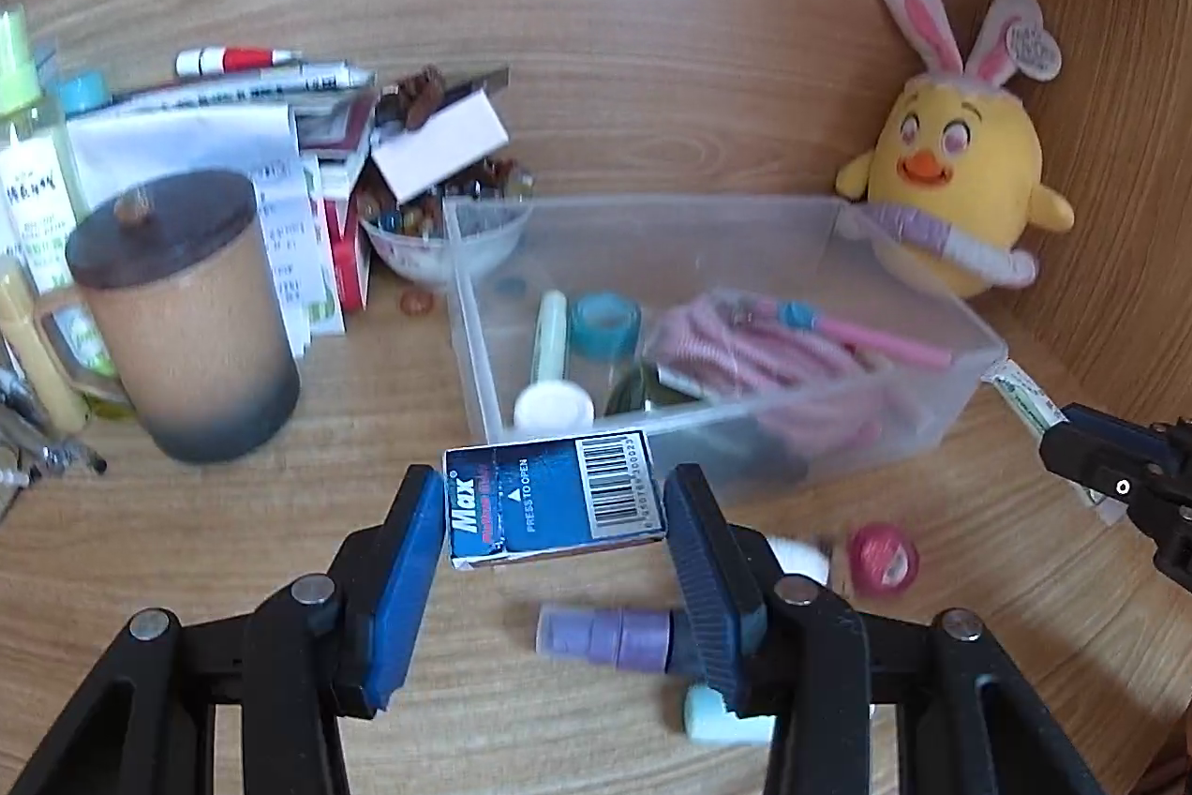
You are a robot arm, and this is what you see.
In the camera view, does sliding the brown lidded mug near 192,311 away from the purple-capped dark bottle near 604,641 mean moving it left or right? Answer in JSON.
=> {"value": "left"}
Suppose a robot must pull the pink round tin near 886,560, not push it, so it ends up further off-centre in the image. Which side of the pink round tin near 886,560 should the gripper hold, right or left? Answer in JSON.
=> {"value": "right"}
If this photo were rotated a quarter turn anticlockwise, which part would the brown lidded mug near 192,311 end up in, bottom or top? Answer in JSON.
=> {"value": "bottom"}
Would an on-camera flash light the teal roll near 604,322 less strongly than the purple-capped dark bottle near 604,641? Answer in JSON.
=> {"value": "yes"}
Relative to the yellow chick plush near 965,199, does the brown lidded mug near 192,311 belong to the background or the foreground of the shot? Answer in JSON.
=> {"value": "the foreground"}
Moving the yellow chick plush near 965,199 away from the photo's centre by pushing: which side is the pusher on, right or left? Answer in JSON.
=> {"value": "left"}
